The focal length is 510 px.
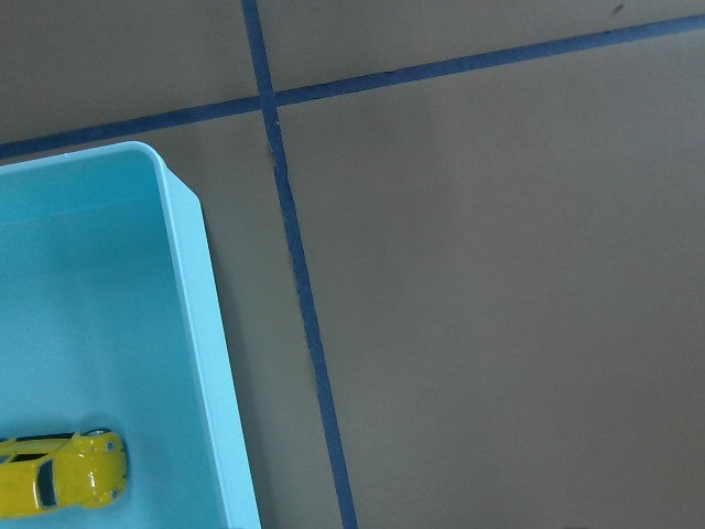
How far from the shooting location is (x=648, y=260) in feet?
1.213

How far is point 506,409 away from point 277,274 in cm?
19.0

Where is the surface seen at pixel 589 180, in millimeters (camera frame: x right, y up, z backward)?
(171, 60, -368)

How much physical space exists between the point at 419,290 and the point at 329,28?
0.197 meters

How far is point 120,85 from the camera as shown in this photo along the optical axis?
0.357 metres

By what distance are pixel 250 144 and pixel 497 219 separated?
18.4 cm

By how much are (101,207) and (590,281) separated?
0.350m

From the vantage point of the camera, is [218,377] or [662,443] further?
[662,443]

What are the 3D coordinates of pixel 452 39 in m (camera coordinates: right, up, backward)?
(0.070, 0.160, -0.365)

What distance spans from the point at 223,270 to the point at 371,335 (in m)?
0.115

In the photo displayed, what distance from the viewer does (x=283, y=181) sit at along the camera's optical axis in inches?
14.22

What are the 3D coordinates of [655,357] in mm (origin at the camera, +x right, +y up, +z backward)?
(220, -69, -370)

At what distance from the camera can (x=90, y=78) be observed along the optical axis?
356 mm

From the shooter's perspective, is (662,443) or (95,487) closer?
(95,487)

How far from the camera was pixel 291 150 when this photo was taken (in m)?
0.361

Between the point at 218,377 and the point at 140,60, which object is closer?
the point at 218,377

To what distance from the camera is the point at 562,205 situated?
36.7 cm

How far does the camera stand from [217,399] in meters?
0.299

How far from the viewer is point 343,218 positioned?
36.2cm

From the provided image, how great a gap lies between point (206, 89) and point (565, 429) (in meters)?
0.353

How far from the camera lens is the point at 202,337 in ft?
0.945
